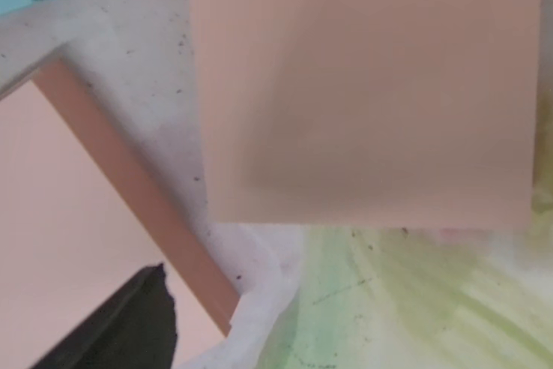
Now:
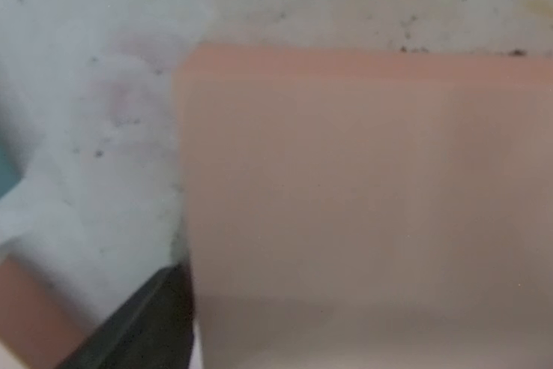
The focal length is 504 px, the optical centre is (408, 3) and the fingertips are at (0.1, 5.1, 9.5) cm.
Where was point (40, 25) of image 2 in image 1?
out of view
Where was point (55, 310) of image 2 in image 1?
[95, 106]
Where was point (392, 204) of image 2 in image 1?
out of view
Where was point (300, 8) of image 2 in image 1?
out of view
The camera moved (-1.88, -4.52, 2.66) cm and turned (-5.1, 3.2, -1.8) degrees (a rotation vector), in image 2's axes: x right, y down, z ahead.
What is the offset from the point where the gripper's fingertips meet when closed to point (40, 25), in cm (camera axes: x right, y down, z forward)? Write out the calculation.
In image 1: out of view, so can't triangulate
Depth by eye ≈ 8.1 cm
Right of the camera = (x - centre x) * depth / focal length = (40 - 408) * 8.1 / 504 = -5.9 cm
Down from the camera = (y - centre y) * depth / focal length = (25 - 3) * 8.1 / 504 = 0.4 cm
From the fingertips = (right, down, depth) - fingertips = (-5.9, 0.4, 8.1) - (0.1, 5.1, 9.5) = (-6.0, -4.7, -1.4) cm
Between the fingers? no
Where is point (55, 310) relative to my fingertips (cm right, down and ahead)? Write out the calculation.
In image 1: (95, 106)
Lens distortion: small
Corrected for the turn = (95, 106) rotated by (5.1, -3.2, 1.8) degrees = (57, 52)
Shift in y = 52 - 310 = -258 px
Pixels from centre = 52 - 3 = 49 px
Depth = (focal length * move down - pixels from centre * move ahead) / shift = (504 * (-4.52) - 49 * 2.66) / (-258) = (-2278.08 - 130.34) / (-258) = -2408.42 / (-258) = 9.3 cm
Right of the camera ≈ -6.6 cm
Down from the camera ≈ 5.3 cm
From the fingertips = (right, down, depth) - fingertips = (-6.6, 5.3, 9.3) - (0.1, 5.1, 9.5) = (-6.7, 0.2, -0.2) cm
Between the fingers? no
